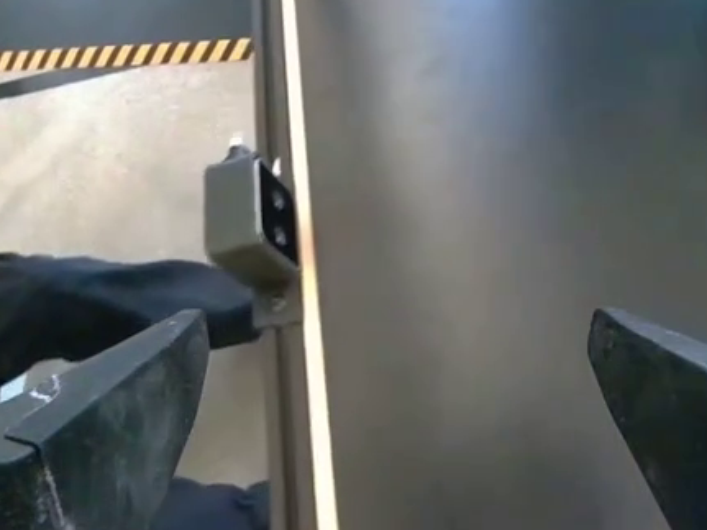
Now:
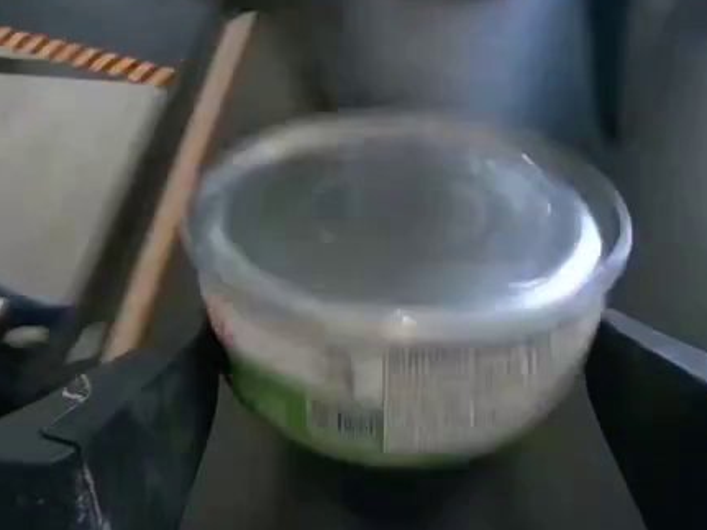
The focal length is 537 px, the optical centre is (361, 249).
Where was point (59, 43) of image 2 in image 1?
[59, 52]
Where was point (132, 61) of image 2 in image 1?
[129, 49]
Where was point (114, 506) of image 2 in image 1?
on the gripper
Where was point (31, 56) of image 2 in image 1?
[39, 72]
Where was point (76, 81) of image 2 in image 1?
[86, 82]
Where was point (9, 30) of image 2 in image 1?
[9, 54]
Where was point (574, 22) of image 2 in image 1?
out of view
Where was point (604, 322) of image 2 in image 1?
on the gripper
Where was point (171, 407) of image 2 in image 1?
on the gripper
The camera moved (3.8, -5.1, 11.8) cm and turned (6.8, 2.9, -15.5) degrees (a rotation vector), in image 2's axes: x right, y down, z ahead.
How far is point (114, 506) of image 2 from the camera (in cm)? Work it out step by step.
Match in image 1: it moves with the camera, so can't triangulate
Depth by eye ≈ 6.6 cm
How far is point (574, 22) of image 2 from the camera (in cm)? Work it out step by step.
Match in image 1: out of view, so can't triangulate
Depth by eye ≈ 25.9 cm
